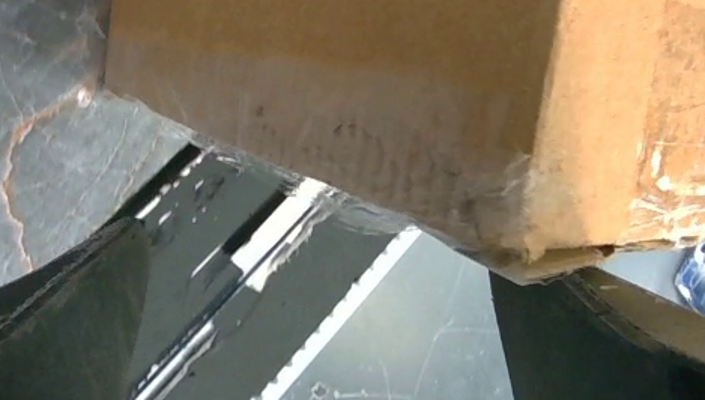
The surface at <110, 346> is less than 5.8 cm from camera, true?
no
